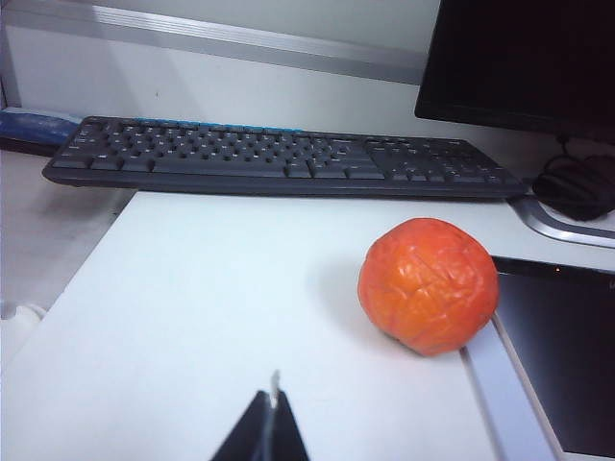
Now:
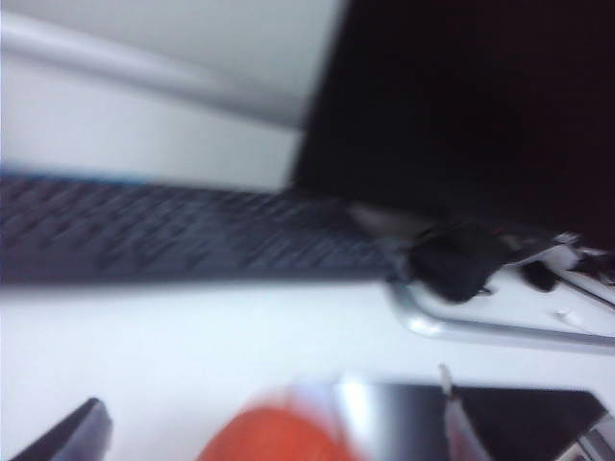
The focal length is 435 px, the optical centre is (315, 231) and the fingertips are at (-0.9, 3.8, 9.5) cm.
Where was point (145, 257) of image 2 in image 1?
[315, 168]
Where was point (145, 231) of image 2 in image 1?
[312, 155]
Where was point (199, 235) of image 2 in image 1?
[351, 158]
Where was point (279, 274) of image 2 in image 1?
[417, 185]
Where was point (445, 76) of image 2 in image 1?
out of view
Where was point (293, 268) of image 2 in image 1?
[430, 181]
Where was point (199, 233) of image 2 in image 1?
[351, 157]
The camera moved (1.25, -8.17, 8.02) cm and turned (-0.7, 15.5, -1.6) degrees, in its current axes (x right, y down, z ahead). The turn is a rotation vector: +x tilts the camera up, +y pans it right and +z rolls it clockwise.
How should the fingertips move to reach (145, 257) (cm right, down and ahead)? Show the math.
In image 1: (315, 168)
Lens distortion: small
Corrected for the turn = (315, 168) rotated by (0.7, -15.5, 1.6) degrees = (196, 158)
Shift in y = 158 − 257 = -99 px
Pixels from centre = 158 − 231 = -73 px
Depth = (focal length × move down − pixels from centre × move ahead) / shift = (435 × (-8.17) − (-73) × 8.02) / (-99) = (-3553.95 − (-585.46)) / (-99) = -2968.49 / (-99) = 30.0 cm
Right of the camera = (x − centre x) × depth / focal length = (145 − 315) × 30.0 / 435 = -11.7 cm
Down from the camera = (y − centre y) × depth / focal length = (257 − 231) × 30.0 / 435 = 1.8 cm
Offset = (right, down, depth) − fingertips = (-11.7, 1.8, 30.0) − (-0.9, 3.8, 9.5) = (-10.8, -2.0, 20.5) cm
If I closed now, would that point be between the fingertips? no
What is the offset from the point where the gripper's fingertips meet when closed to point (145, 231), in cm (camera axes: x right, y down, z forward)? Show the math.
In image 1: (312, 155)
Lens distortion: small
Corrected for the turn = (312, 155) rotated by (0.7, -15.5, 1.6) degrees = (193, 145)
Shift in y = 145 − 231 = -86 px
Pixels from centre = 145 − 231 = -86 px
Depth = (focal length × move down − pixels from centre × move ahead) / shift = (435 × (-8.17) − (-86) × 8.02) / (-86) = (-3553.95 − (-689.72)) / (-86) = -2864.23 / (-86) = 33.3 cm
Right of the camera = (x − centre x) × depth / focal length = (145 − 315) × 33.3 / 435 = -13.0 cm
Down from the camera = (y − centre y) × depth / focal length = (231 − 231) × 33.3 / 435 = 0.0 cm
Offset = (right, down, depth) − fingertips = (-13.0, 0.0, 33.3) − (-0.9, 3.8, 9.5) = (-12.1, -3.8, 23.8) cm
If I closed now, would that point be between the fingertips? no
